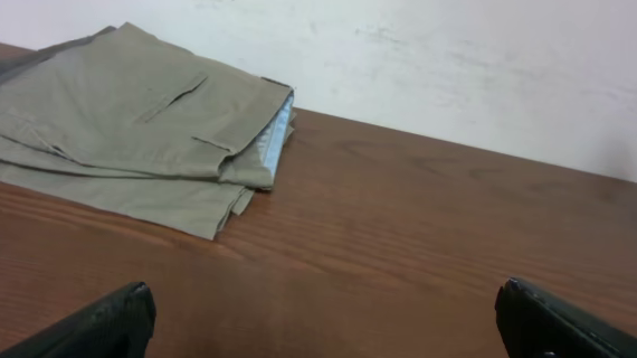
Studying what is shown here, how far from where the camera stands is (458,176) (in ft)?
1.726

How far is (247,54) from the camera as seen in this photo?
56.2 centimetres

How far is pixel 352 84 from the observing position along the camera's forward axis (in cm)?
57.8

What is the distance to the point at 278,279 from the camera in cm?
30.8

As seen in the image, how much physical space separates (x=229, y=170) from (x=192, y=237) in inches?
3.12

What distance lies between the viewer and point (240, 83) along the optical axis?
0.485 meters

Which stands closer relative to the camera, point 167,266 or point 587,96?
point 167,266

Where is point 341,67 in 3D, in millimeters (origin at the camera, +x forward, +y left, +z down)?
(564, -36, -174)

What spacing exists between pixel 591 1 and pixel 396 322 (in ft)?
1.738

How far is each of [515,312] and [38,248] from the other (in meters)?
0.330

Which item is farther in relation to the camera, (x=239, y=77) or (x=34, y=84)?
(x=239, y=77)

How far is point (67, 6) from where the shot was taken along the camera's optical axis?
0.537 metres

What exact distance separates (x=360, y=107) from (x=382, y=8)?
0.156 meters

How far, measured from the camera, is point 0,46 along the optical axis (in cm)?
56.0

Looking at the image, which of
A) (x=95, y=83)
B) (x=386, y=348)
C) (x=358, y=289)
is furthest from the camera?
(x=95, y=83)

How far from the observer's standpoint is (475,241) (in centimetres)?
40.9

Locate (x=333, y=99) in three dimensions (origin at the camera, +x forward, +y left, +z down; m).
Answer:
(0.593, -0.025, -0.131)

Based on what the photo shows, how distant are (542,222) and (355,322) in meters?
0.331

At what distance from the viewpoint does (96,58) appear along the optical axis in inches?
17.52

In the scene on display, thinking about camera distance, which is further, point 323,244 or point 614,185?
point 614,185

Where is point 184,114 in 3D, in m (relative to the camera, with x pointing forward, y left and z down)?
(0.424, 0.156, -0.075)

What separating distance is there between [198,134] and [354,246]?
20.4cm

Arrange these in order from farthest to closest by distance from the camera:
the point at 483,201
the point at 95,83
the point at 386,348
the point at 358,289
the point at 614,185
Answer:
the point at 614,185 > the point at 483,201 > the point at 95,83 > the point at 358,289 > the point at 386,348
